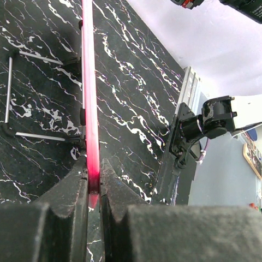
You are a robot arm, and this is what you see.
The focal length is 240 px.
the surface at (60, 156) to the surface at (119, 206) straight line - 0.34 m
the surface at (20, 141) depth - 0.35 m
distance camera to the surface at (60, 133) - 0.40 m
